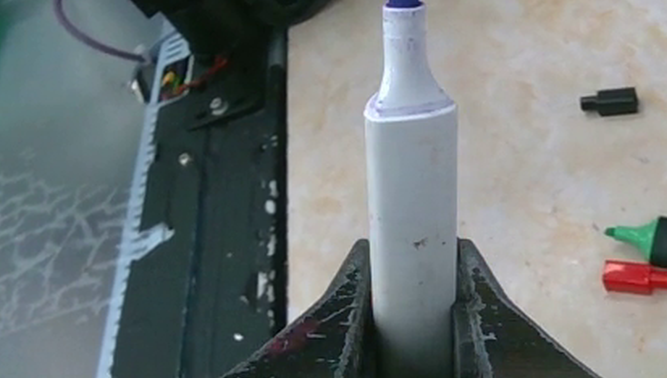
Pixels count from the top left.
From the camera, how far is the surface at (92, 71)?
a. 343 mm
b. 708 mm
b
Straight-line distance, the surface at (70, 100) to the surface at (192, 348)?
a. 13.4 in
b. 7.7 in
a
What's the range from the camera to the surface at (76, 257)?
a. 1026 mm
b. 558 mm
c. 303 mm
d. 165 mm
b
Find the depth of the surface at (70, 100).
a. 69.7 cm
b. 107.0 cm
a
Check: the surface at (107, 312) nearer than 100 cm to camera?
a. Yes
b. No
a
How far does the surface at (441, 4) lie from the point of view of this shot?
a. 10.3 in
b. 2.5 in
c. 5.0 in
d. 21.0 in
d
